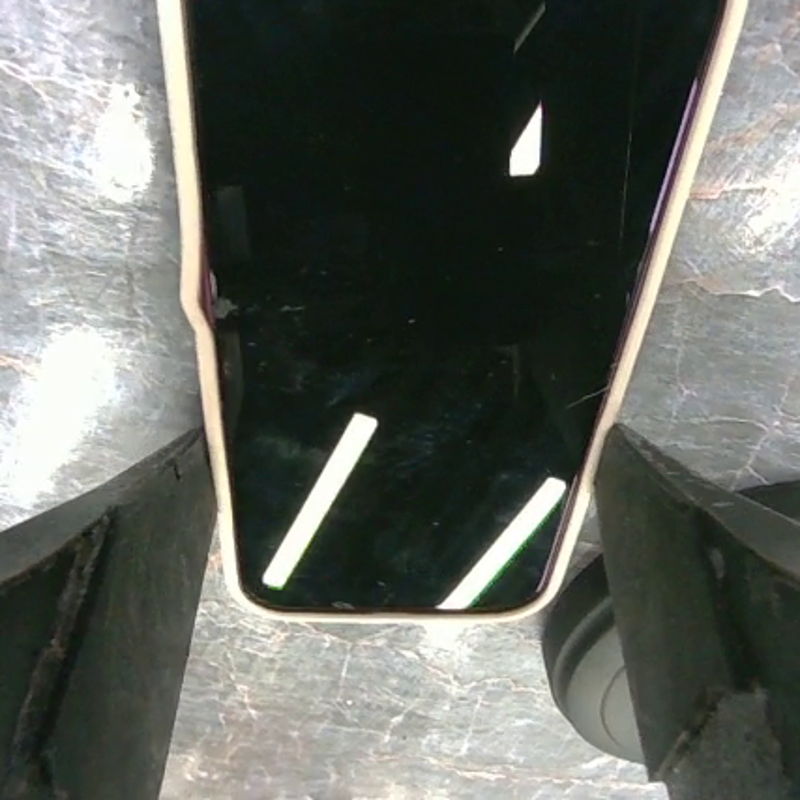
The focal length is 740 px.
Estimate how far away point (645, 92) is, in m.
0.11
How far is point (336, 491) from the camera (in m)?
0.15
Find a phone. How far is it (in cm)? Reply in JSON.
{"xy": [439, 105], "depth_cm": 10.6}
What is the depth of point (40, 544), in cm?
8.9
